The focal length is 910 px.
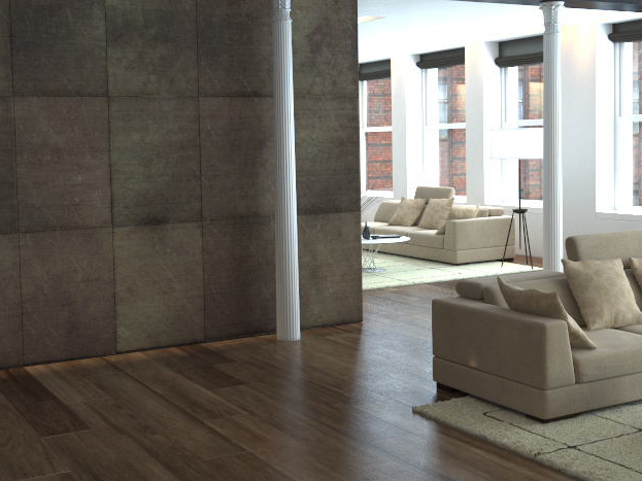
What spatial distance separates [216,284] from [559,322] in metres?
3.14

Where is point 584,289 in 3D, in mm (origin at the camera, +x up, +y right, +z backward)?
(-311, 1678, -5980)

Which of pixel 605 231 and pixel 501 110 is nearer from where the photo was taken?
pixel 605 231

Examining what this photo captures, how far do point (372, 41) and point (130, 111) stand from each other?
20.9 ft

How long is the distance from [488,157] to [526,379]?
834cm

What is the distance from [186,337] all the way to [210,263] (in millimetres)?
630

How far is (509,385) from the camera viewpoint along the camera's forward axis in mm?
5415

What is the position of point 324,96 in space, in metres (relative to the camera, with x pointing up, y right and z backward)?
(1.24, 0.03, -7.85)

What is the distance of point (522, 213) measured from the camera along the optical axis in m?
11.5

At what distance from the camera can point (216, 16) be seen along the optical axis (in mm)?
7271

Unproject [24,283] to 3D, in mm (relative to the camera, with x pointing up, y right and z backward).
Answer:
(-322, -2193, -6652)

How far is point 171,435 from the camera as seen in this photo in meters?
5.12

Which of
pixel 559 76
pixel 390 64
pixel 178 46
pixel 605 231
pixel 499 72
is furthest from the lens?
pixel 390 64

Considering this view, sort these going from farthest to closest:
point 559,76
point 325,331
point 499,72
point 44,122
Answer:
1. point 499,72
2. point 559,76
3. point 325,331
4. point 44,122

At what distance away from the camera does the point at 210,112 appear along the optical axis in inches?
288

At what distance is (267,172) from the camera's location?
763cm

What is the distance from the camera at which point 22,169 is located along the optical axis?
21.6 ft

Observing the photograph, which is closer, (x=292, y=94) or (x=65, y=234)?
(x=65, y=234)

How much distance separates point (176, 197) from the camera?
284 inches

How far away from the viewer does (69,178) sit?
6760mm

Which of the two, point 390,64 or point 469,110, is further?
point 390,64

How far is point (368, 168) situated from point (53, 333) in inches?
401

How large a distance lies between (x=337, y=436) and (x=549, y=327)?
4.32ft
